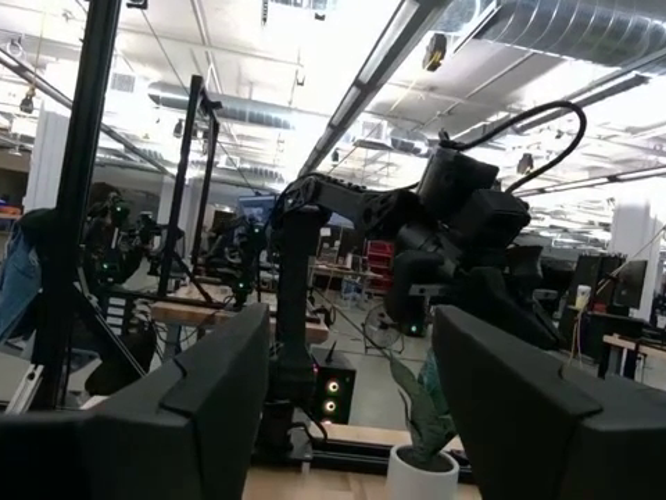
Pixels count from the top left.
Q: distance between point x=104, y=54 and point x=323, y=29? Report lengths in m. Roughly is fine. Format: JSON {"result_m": 3.29}
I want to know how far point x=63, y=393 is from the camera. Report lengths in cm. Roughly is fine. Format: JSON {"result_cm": 69}
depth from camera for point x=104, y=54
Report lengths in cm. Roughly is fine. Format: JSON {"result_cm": 66}
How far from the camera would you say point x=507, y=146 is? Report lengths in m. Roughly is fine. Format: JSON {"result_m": 5.31}
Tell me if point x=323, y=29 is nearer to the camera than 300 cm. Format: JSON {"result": false}
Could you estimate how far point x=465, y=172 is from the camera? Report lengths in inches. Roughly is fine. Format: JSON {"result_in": 18}
